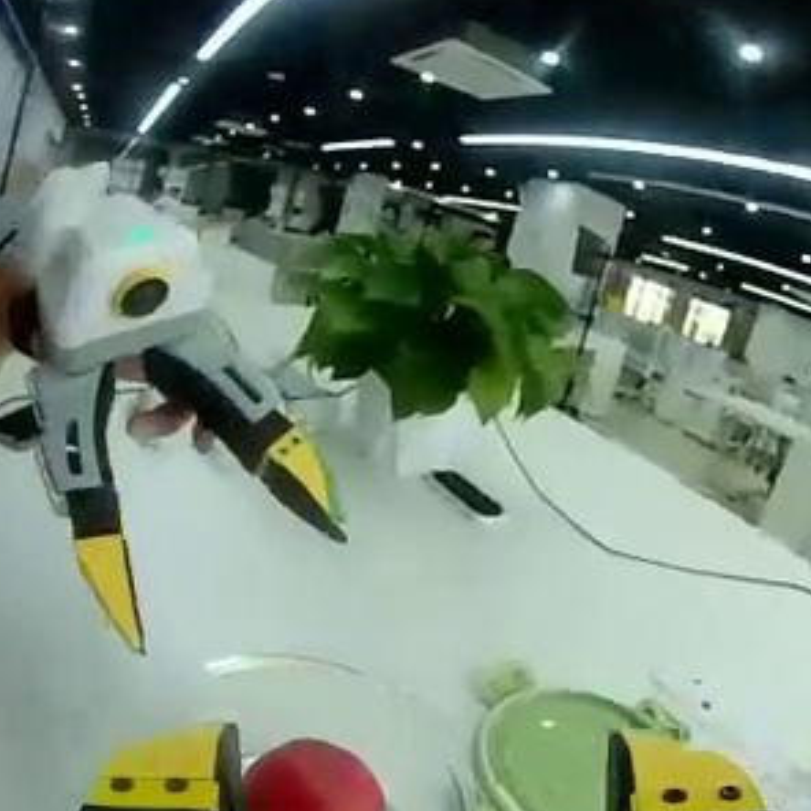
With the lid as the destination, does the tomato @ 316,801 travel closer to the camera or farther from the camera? farther
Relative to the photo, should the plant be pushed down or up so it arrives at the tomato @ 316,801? down
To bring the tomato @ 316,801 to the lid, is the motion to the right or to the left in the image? right
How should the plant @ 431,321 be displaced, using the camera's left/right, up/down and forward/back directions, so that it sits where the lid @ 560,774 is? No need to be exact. 10 centimeters to the right / 37 centimeters down / 27 centimeters back
